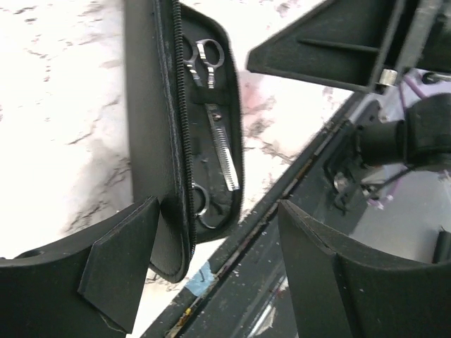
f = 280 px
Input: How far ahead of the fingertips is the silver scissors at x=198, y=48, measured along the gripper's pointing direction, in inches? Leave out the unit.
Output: 6.6
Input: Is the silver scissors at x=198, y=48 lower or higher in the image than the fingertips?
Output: higher
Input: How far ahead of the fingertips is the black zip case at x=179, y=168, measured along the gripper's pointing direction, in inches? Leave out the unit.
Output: 0.3
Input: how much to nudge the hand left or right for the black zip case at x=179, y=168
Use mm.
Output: left: 17
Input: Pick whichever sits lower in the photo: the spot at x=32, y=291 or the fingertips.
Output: the spot at x=32, y=291
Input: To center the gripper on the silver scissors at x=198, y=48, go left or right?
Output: left
